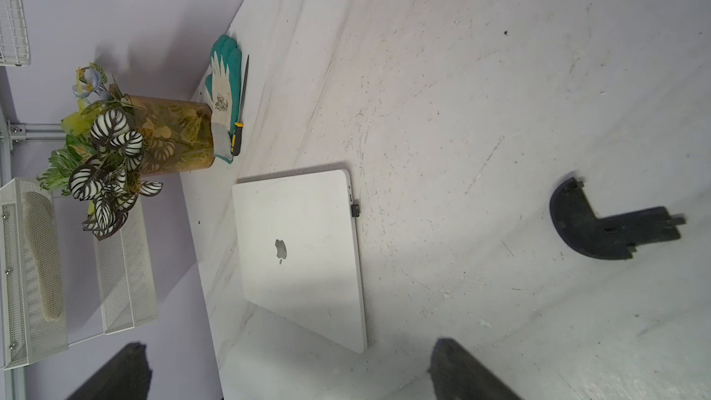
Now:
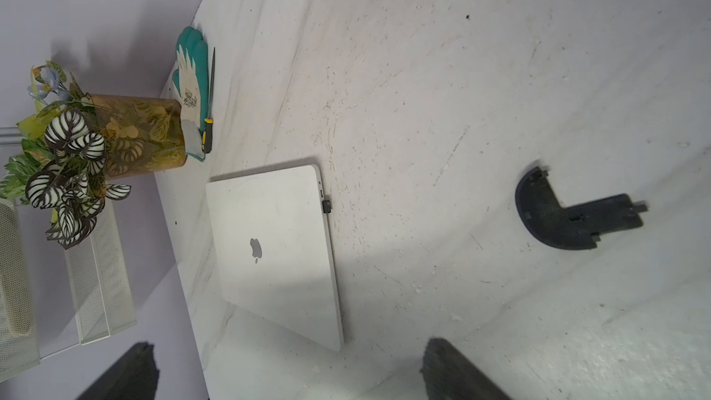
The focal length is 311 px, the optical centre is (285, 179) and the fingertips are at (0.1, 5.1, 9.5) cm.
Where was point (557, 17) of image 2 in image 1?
[596, 36]
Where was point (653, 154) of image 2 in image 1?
[691, 169]
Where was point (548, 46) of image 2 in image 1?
[586, 63]
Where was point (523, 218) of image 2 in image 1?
[557, 226]
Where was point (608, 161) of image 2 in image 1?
[645, 175]
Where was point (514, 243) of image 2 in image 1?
[547, 251]
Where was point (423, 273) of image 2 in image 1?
[452, 279]
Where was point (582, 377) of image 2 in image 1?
[615, 387]
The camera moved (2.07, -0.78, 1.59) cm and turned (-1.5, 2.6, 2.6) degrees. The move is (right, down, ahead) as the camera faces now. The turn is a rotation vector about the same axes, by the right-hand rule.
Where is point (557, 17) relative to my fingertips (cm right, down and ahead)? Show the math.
Same point in image 1: (596, 36)
Lens distortion: small
Without the rotation = (596, 36) rotated by (1.5, -2.6, -2.6) degrees = (566, 19)
Shift in x = 566 - 557 = 9 px, too small to triangulate
Depth by eye ≈ 19.8 cm
Right of the camera ≈ 17.4 cm
Down from the camera ≈ -9.6 cm
From the fingertips = (right, down, depth) - fingertips = (17.4, -9.6, 19.8) - (0.1, 5.1, 9.5) = (17.3, -14.7, 10.3) cm
Is that point where the fingertips would close? no
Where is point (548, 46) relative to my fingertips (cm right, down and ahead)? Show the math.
Same point in image 1: (586, 63)
Lens distortion: small
Without the rotation = (586, 63) rotated by (1.5, -2.6, -2.6) degrees = (557, 46)
Shift in x = 557 - 548 = 9 px, too small to triangulate
Depth by eye ≈ 20.3 cm
Right of the camera ≈ 17.2 cm
Down from the camera ≈ -8.1 cm
From the fingertips = (right, down, depth) - fingertips = (17.2, -8.1, 20.3) - (0.1, 5.1, 9.5) = (17.1, -13.2, 10.8) cm
Is that point where the fingertips would close? no
